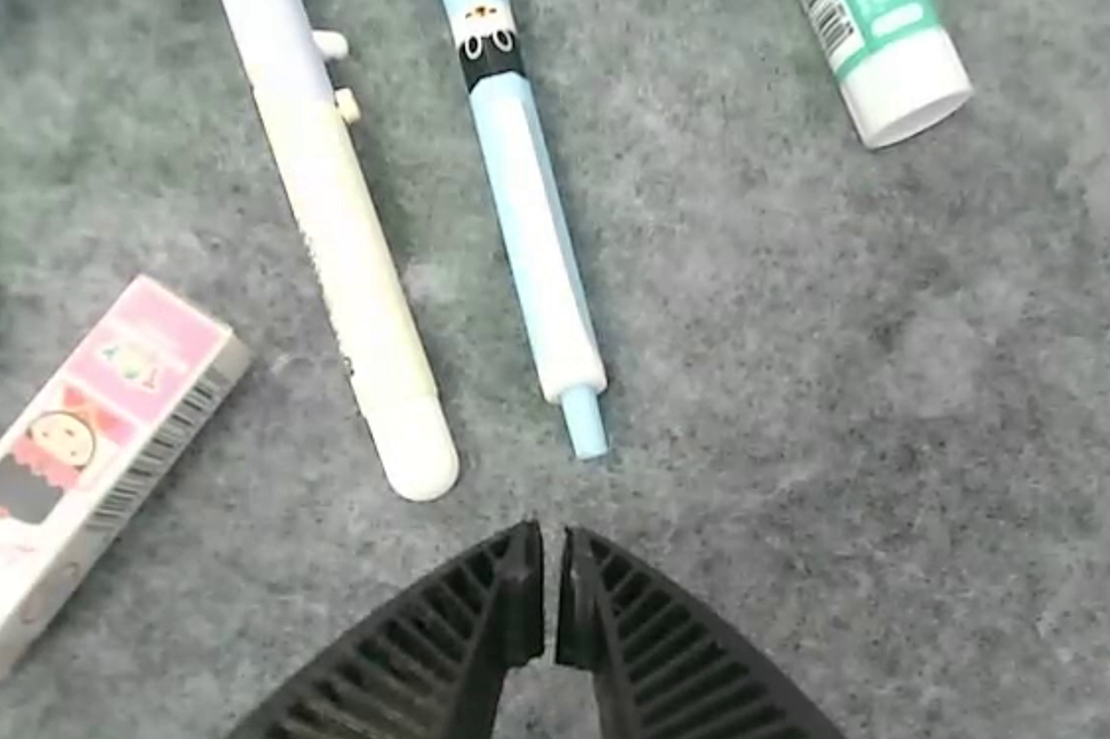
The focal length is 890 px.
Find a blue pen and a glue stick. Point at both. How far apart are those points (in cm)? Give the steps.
Blue pen: at (521, 192), depth ~ 14.4 cm
Glue stick: at (870, 16), depth ~ 15.2 cm
Difference in the image plane ~ 6.7 cm
Depth difference = 15.2 - 14.4 = 0.8 cm
Total distance = sqrt(difference in the image plane**2 + depth difference**2) = sqrt(6.7**2 + 0.8**2) = 6.7 cm
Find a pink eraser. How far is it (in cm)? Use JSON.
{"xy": [81, 460], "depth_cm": 12.0}
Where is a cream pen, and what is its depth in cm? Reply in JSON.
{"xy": [336, 233], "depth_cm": 13.8}
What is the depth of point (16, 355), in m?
0.136
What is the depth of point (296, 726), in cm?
8.9
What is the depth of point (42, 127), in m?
0.142
